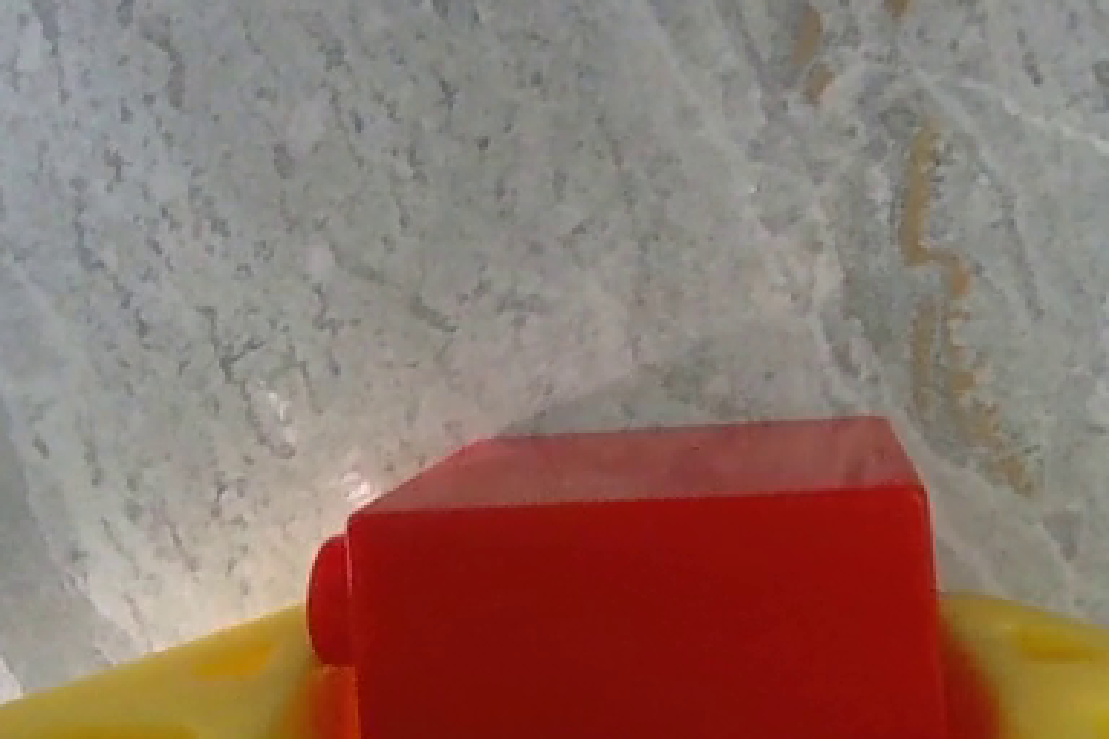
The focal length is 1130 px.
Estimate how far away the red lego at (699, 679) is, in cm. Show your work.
Physical size ≈ 3.9 cm
Edges: (358, 700), (937, 665)
Size in the image = sqrt((937 - 358)^2 + (700 - 665)^2) = 580 px
Depth = focal length * physical size / size in the image = 1130 * 3.9 / 580 = 7.6 cm
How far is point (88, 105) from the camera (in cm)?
11.3
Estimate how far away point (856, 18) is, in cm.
10.2
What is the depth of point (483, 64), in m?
0.107
